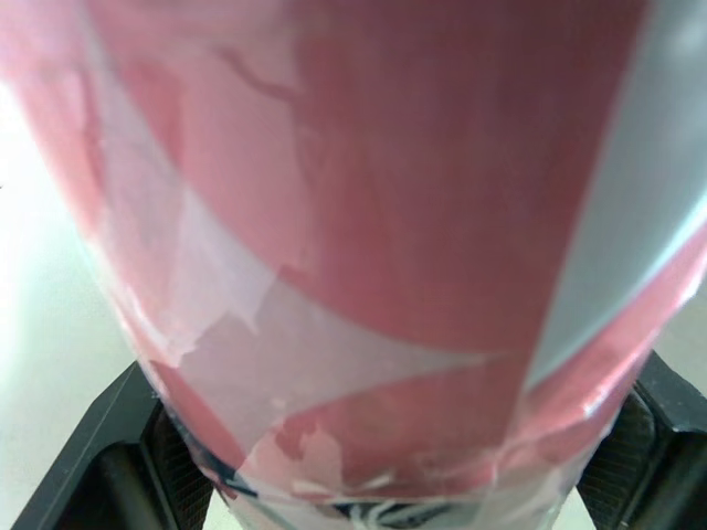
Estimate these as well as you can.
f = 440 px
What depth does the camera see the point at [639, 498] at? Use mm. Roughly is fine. 64
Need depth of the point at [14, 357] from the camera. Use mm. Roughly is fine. 126
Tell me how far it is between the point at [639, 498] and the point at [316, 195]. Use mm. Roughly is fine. 65
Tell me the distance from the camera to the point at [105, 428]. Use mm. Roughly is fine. 62
